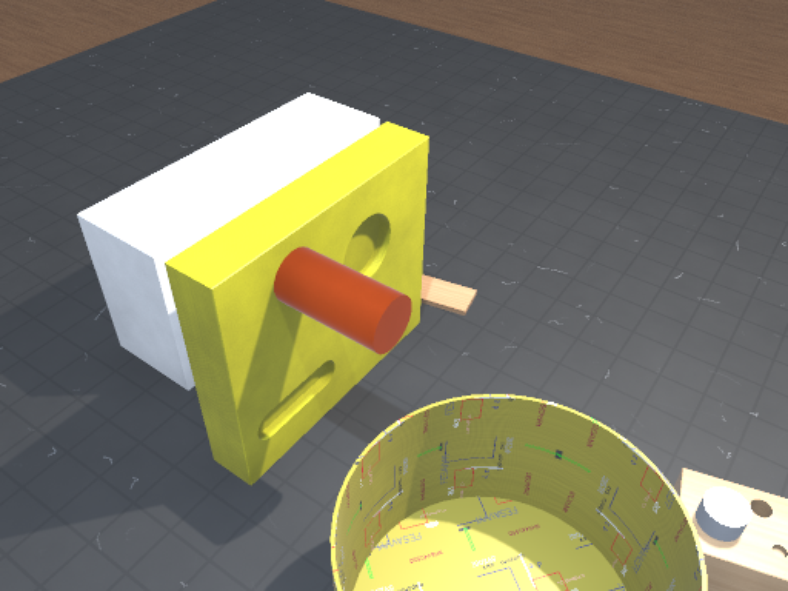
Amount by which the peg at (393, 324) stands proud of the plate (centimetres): 6.3
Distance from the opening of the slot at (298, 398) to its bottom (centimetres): 0.7
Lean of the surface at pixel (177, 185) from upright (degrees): 90
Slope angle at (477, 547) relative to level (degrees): 0
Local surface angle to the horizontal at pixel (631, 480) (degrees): 89
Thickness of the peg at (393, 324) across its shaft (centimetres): 3.1
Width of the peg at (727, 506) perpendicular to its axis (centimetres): 2.3
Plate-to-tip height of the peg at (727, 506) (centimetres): 1.3
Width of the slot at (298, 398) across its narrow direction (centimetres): 2.1
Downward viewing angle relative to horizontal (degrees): 41
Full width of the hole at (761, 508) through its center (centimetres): 1.1
